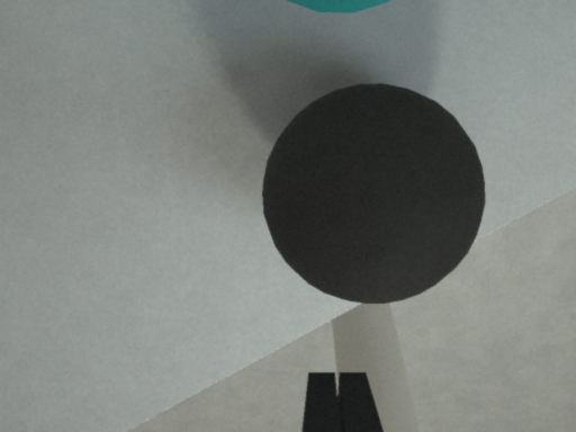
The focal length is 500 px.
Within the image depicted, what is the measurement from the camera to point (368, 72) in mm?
167

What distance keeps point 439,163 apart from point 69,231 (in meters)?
0.15

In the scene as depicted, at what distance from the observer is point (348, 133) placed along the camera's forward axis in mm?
126

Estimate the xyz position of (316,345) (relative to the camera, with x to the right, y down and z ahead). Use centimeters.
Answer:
(7.6, 34.6, 132.3)

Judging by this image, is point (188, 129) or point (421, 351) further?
point (421, 351)

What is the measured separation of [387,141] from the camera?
12.3 centimetres

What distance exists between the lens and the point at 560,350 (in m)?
1.33

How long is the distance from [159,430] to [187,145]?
155.5cm

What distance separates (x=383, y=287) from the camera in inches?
5.23

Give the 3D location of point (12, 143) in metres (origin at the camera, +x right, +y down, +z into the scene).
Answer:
(-0.100, -0.026, 0.181)

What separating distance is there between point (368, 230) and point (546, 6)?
0.320ft

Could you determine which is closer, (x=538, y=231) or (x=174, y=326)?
(x=174, y=326)

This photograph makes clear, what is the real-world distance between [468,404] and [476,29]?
4.966ft

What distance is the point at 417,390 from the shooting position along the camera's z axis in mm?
1427

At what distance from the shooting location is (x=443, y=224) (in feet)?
0.41

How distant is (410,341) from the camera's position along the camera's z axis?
1314mm

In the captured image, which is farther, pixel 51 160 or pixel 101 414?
pixel 101 414
